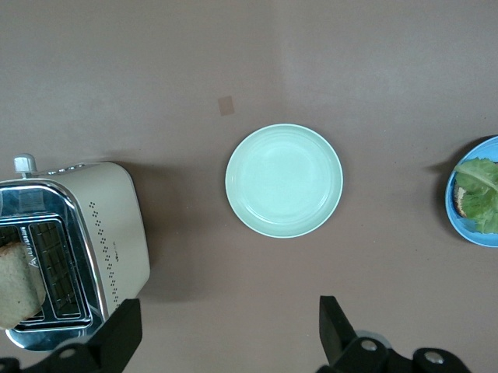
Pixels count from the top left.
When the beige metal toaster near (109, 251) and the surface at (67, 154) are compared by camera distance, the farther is the surface at (67, 154).
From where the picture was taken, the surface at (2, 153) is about 548 mm away.
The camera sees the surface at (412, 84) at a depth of 489 mm.
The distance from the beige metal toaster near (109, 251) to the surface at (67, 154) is 230 mm.
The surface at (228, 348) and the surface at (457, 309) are 460 mm apart.
